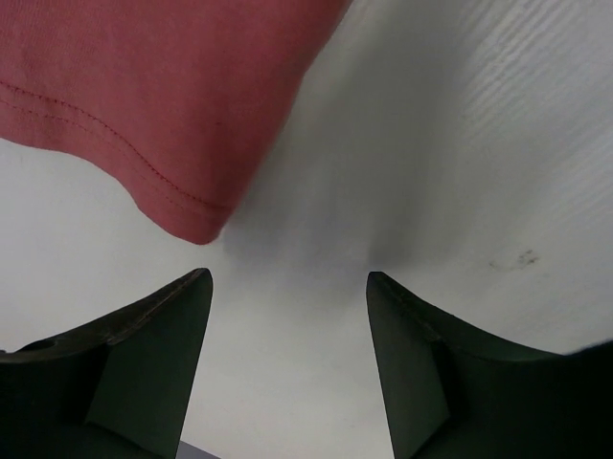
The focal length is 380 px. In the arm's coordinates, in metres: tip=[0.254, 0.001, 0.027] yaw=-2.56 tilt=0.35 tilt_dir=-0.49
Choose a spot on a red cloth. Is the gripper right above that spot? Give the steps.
Red cloth: pixel (170, 93)
Spot straight below the gripper: (294, 259)
Offset right in the picture ≈ -0.039 m
Offset up in the picture ≈ 0.069 m
Picture right, in the arm's axes = (cos(yaw), sin(yaw)) = (cos(-2.56), sin(-2.56)) = (-0.836, -0.549)
Picture up, in the arm's axes = (-sin(yaw), cos(yaw)) = (0.549, -0.836)
Move = offset right * picture right + offset up * picture up = -0.039 * (-0.836, -0.549) + 0.069 * (0.549, -0.836) = (0.070, -0.036) m
New position = tip + move = (0.254, 0.001) + (0.070, -0.036) = (0.324, -0.035) m
Length of the move = sqrt(0.070^2 + (-0.036)^2) = 0.079 m
Lined up (within 0.02 m)? 0.079 >= 0.02, so no
